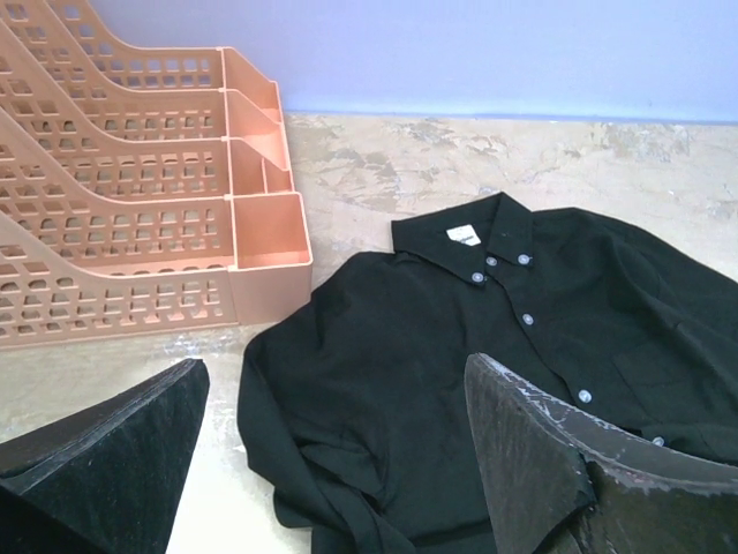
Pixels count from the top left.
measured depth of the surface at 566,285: 20.7 inches.
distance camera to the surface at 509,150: 26.1 inches.
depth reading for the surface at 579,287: 20.7 inches.
